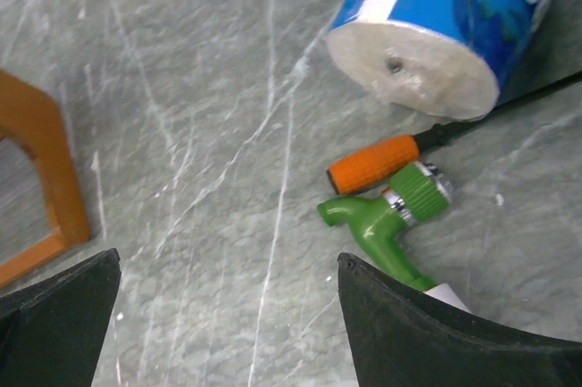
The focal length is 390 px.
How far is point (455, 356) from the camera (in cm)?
6.6
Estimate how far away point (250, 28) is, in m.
0.36
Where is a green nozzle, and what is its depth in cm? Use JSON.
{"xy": [415, 198], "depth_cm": 25.1}
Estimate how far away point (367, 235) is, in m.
0.27
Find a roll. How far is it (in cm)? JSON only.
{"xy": [431, 53], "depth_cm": 20.6}
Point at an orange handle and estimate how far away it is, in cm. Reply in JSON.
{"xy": [370, 165], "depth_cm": 27.6}
